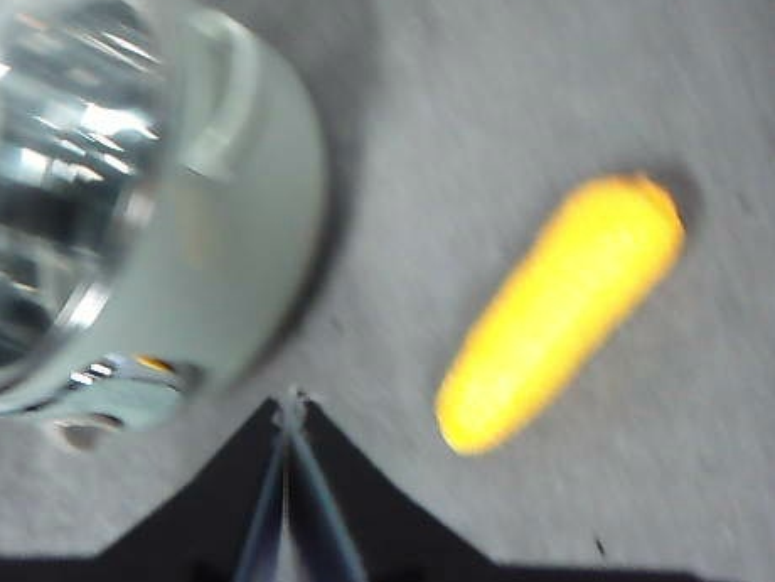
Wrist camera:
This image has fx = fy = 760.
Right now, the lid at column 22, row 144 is 14.6 in from the gripper tips.
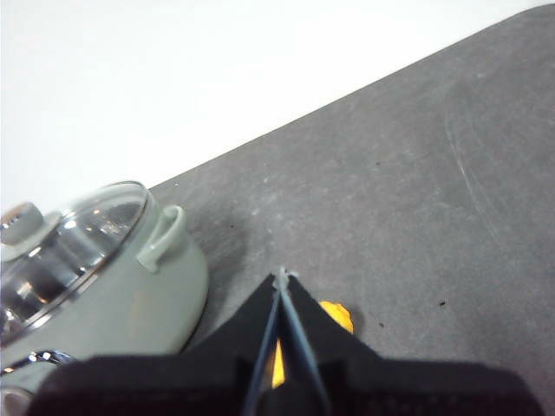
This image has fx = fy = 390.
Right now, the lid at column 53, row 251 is 16.5 in from the gripper tips.
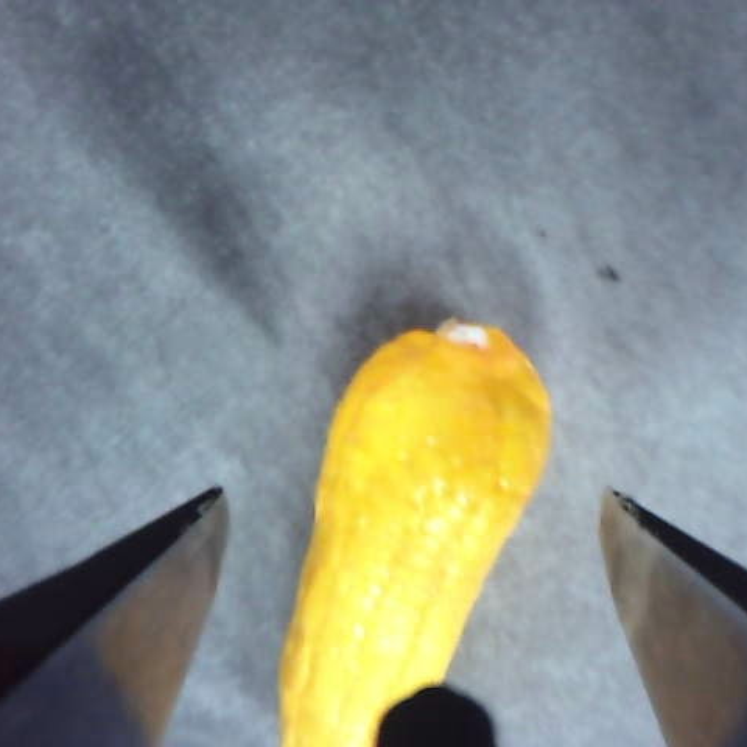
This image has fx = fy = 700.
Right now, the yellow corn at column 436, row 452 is 0.6 in from the gripper tips.
